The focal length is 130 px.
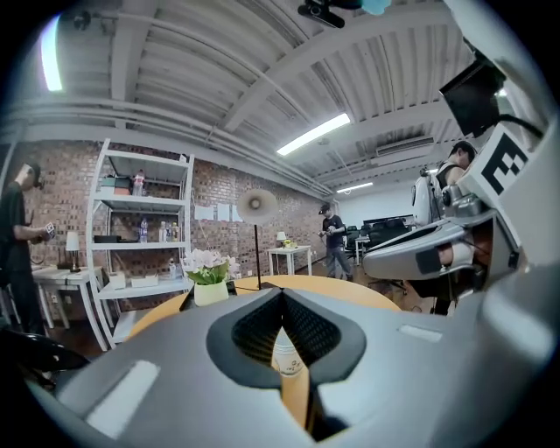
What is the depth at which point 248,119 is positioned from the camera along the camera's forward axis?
1814mm

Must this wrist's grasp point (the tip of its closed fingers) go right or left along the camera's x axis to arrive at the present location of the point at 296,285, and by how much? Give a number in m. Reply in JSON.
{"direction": "right", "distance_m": 0.093}

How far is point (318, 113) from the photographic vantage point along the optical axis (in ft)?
5.70

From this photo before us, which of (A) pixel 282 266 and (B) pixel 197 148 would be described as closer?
(B) pixel 197 148

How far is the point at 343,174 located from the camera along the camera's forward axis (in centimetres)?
356.5

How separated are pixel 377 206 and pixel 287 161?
3.81 m

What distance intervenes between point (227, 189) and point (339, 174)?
10.546 ft

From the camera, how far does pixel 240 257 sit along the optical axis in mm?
2196

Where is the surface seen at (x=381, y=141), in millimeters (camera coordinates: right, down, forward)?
(2307, -1830, 2216)

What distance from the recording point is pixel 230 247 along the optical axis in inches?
82.41

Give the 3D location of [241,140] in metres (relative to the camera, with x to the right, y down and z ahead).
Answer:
(-0.584, -1.296, 1.828)

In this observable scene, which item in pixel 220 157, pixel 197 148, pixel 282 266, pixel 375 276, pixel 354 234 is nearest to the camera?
pixel 375 276

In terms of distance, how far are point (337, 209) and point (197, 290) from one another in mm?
5503

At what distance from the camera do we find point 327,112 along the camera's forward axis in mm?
1701

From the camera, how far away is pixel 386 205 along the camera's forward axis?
4.00 meters

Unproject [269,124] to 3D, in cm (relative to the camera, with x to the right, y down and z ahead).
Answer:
(-16.2, -170.8, 197.3)

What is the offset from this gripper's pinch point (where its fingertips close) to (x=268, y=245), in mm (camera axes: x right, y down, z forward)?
(-222, 411, 2601)

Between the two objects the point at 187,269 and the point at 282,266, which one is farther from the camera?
the point at 282,266

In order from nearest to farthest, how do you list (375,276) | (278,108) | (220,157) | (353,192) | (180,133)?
(375,276), (180,133), (278,108), (220,157), (353,192)

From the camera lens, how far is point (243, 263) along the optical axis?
222.6cm

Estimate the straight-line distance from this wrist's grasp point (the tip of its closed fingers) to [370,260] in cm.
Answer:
8.8

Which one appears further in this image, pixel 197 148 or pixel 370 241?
pixel 370 241

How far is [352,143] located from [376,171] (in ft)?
6.83

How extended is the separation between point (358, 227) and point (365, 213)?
607mm

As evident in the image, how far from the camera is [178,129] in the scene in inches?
52.15

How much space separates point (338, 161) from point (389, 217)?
290.1 cm

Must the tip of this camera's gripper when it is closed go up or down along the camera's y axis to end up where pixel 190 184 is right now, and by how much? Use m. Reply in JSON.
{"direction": "up", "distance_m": 0.457}
